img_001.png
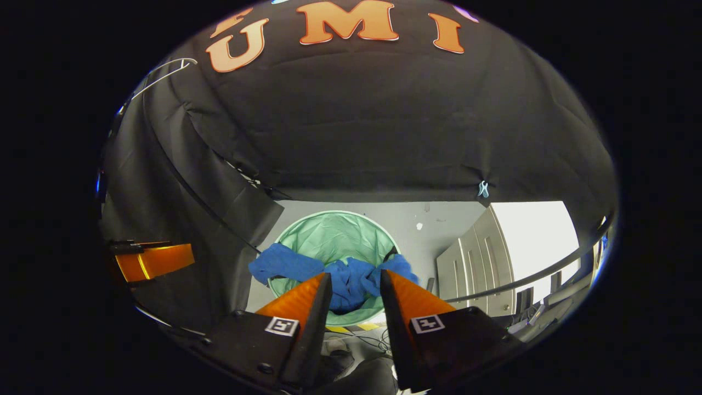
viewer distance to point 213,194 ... 69.3 centimetres
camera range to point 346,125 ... 71.1 centimetres
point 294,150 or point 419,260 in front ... point 294,150
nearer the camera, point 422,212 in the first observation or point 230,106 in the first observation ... point 230,106 in the first observation
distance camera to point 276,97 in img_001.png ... 57.0 centimetres
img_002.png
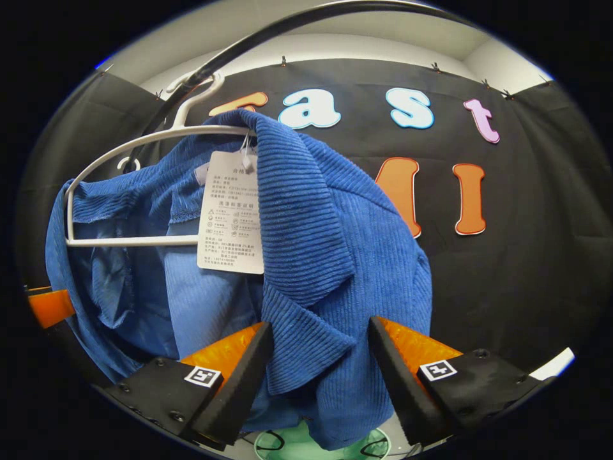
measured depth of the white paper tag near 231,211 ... 14.3 centimetres
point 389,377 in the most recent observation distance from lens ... 7.5 centimetres
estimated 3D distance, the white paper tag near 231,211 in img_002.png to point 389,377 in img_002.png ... 15.9 centimetres
